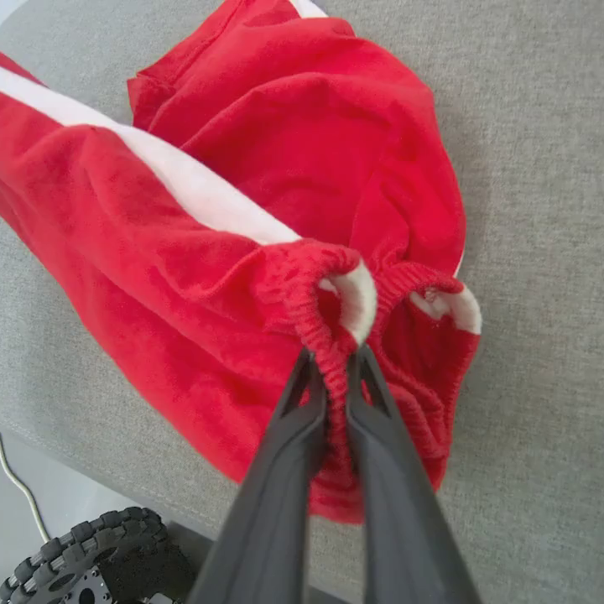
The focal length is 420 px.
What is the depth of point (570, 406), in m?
0.15
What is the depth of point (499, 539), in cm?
15.6
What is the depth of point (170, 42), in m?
0.29
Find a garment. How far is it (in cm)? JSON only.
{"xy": [214, 279], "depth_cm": 10.4}
